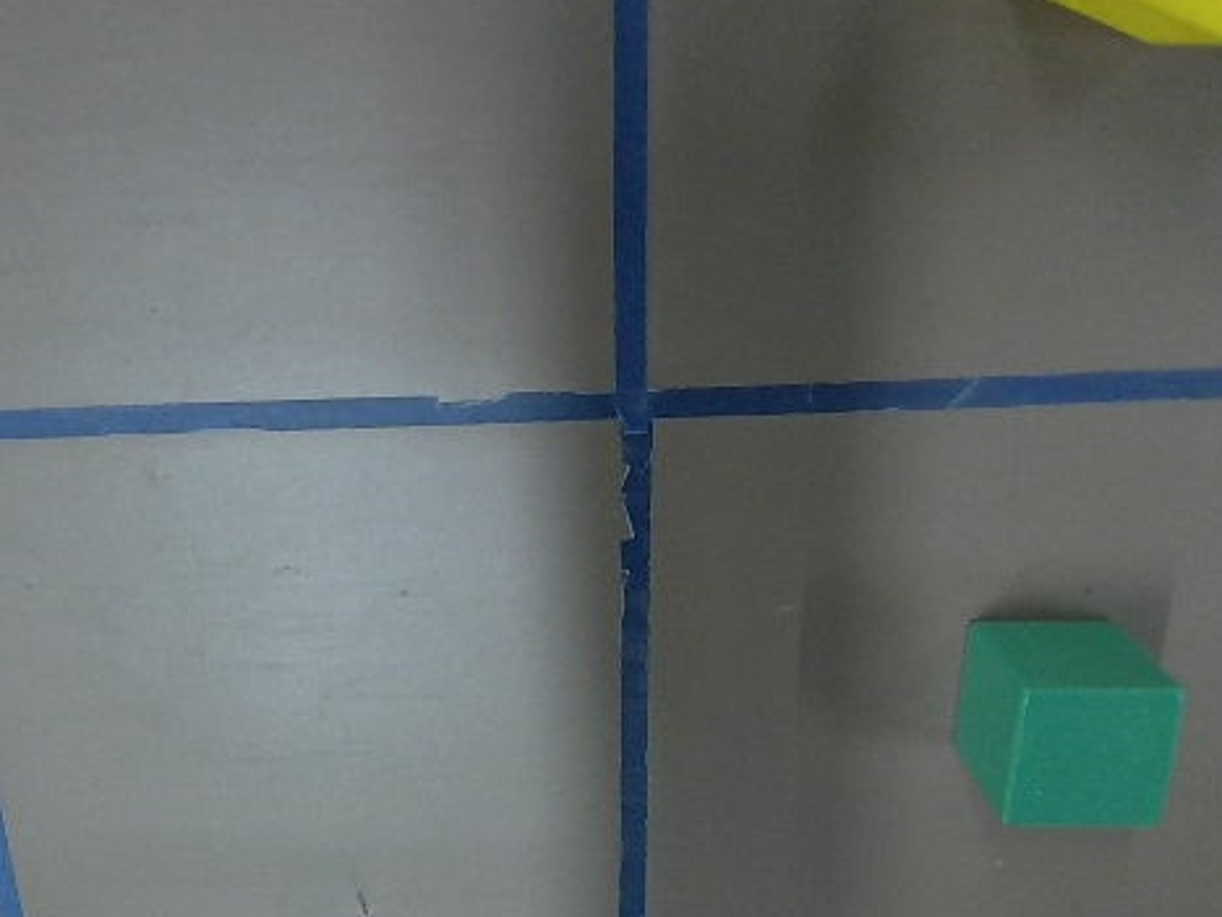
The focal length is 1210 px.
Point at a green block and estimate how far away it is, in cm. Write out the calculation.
Location: (1071, 711)
Opposite edges: (1067, 823), (1073, 622)
Size in the image = √((1073 − 1067)² + (823 − 622)²) = 201 px
Real size ≈ 6.6 cm
Depth = focal length × real size ÷ size in the image = 1210 × 6.6 ÷ 201 = 39.7 cm
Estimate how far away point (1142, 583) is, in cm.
40.4
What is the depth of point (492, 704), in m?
0.430
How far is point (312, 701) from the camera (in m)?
0.433
